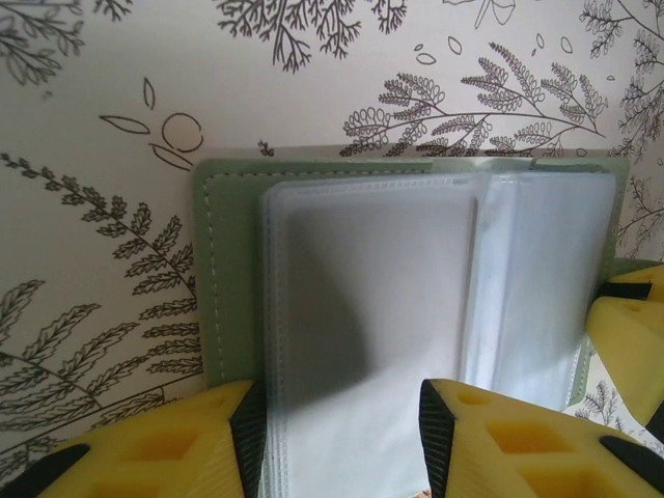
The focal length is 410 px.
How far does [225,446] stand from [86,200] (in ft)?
0.16

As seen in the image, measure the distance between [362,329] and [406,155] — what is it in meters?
0.04

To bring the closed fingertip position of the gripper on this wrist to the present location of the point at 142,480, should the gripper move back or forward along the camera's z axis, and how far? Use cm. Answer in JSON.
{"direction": "back", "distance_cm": 3.4}

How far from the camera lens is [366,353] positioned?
4.00 inches

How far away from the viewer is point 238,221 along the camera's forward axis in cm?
8.4

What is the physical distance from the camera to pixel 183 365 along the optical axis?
0.285ft

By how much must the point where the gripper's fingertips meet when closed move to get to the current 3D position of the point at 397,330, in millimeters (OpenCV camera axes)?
(14, -13, 11)

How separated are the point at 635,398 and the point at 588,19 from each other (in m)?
0.12

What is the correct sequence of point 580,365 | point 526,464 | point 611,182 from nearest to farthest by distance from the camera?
point 526,464 → point 611,182 → point 580,365

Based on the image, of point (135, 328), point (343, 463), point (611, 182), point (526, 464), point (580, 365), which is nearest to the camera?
point (526, 464)

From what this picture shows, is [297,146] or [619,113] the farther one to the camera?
[619,113]

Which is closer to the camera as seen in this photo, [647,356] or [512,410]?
[512,410]

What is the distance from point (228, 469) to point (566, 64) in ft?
0.48

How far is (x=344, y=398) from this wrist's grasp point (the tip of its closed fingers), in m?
0.009

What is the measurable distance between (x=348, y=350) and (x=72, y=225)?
64 millimetres

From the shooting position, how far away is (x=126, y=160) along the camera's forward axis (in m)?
0.07

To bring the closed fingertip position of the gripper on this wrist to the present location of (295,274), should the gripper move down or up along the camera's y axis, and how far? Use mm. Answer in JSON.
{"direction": "up", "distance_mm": 29}

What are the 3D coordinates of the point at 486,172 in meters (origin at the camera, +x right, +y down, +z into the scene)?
(0.040, -0.021, 0.108)

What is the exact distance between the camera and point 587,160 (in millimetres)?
143

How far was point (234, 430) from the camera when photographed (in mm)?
71

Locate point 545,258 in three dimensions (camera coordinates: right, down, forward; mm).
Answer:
(69, 3, 133)

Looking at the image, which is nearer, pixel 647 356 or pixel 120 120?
pixel 120 120

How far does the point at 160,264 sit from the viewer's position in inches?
3.14

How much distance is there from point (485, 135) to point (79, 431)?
122 millimetres

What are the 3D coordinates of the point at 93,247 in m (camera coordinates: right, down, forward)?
(-0.044, 0.000, 0.073)

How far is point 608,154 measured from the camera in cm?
15.0

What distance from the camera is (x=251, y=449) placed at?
81 mm
